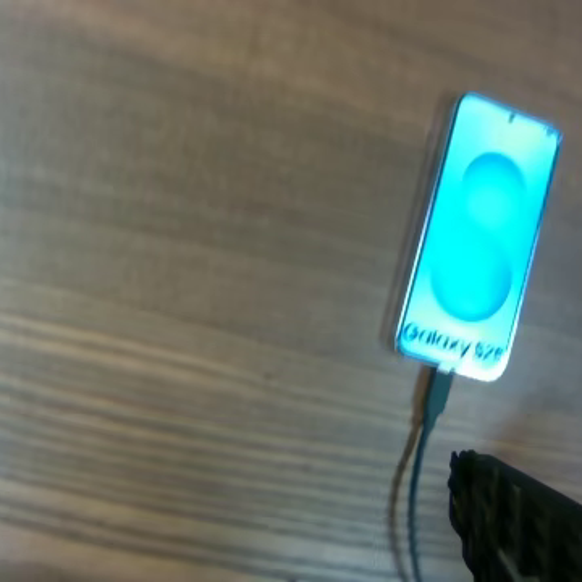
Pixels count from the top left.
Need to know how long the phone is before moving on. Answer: 15.0 centimeters
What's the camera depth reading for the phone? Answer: 28.5 centimeters
